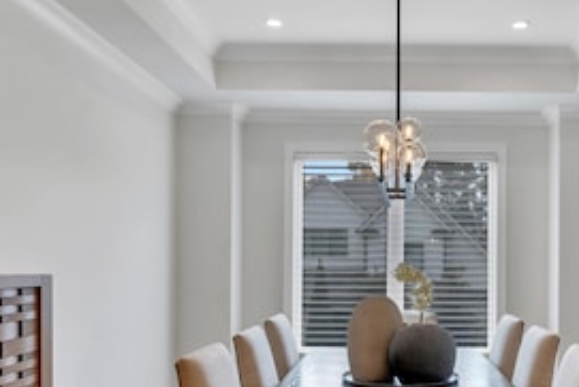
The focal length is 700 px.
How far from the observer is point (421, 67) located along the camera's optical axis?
4.63 metres

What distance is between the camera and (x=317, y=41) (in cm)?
462

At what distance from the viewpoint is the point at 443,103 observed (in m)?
4.94

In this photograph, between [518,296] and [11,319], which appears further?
[518,296]

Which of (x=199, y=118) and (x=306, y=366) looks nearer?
(x=306, y=366)

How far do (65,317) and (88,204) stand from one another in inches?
24.6

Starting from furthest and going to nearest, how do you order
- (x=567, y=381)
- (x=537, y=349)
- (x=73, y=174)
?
(x=73, y=174), (x=537, y=349), (x=567, y=381)

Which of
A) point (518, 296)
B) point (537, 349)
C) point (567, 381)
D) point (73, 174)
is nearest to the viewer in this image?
point (567, 381)

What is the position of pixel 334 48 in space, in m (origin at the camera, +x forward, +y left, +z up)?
(4.69, -0.32, 0.93)

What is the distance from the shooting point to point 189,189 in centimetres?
527

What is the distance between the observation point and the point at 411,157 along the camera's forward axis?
3275 millimetres

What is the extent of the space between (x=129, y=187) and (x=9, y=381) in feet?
7.41

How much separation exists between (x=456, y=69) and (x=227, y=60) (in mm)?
1506

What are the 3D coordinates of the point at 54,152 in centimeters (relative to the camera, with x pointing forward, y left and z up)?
(360, 109, 18)

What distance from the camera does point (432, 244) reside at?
17.6ft

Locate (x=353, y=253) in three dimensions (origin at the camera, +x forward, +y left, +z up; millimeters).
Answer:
(5431, -515, -472)

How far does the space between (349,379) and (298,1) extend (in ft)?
6.87

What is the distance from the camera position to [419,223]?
538 cm

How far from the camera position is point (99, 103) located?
4.12 metres

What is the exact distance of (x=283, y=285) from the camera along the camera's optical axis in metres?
5.41

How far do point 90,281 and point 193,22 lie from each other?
5.17 ft

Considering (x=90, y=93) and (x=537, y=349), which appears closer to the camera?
(x=537, y=349)

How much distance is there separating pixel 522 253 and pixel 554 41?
1664 mm
